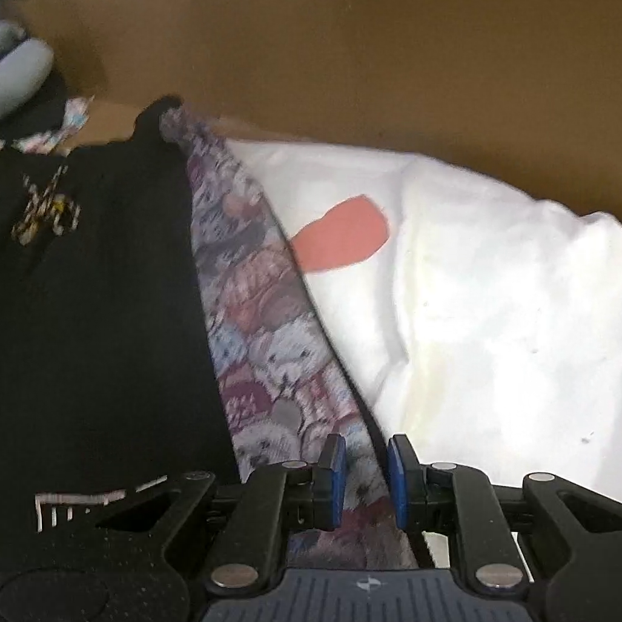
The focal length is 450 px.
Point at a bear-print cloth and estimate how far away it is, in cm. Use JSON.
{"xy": [267, 340], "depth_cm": 20.0}
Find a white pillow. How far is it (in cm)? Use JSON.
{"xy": [527, 322], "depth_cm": 20.1}
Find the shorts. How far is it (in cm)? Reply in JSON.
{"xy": [43, 322], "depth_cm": 22.8}
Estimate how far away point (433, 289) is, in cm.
21.9
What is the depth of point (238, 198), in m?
0.255
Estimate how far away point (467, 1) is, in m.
0.184
